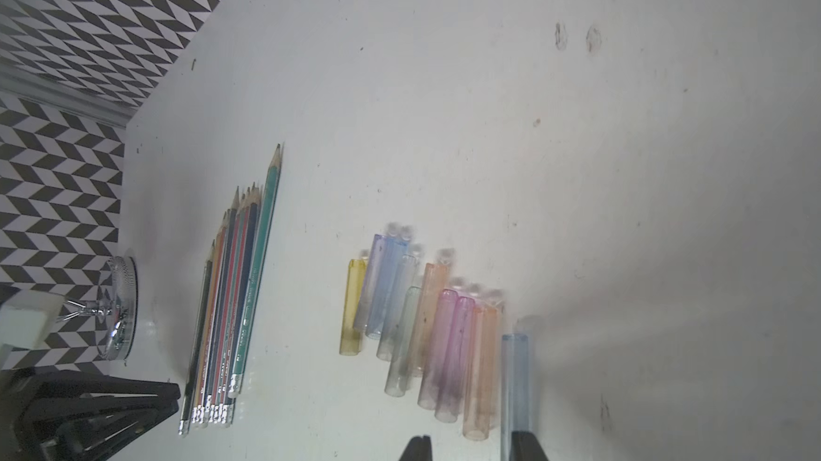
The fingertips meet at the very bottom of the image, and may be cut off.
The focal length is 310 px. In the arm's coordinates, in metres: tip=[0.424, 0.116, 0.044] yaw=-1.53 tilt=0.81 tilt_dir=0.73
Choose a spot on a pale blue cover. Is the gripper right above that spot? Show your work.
Pale blue cover: pixel (513, 385)
Where the gripper would land: (498, 427)
Error right in the picture ≈ 0.007 m
Error up in the picture ≈ 0.016 m
Picture right, in the arm's axes = (cos(yaw), sin(yaw)) = (cos(-1.53), sin(-1.53)) = (0.041, -0.999)
Picture up, in the arm's axes = (-sin(yaw), cos(yaw)) = (0.999, 0.041)
Move = error right · picture right + error up · picture up = 0.007 · (0.041, -0.999) + 0.016 · (0.999, 0.041) = (0.016, -0.006) m
Target = tip + move = (0.424, 0.116) + (0.016, -0.006) = (0.440, 0.110) m
Length of the move = √(0.016² + (-0.006)²) = 0.017 m
Lined up (within 0.02 m)? 0.017 < 0.02, so yes
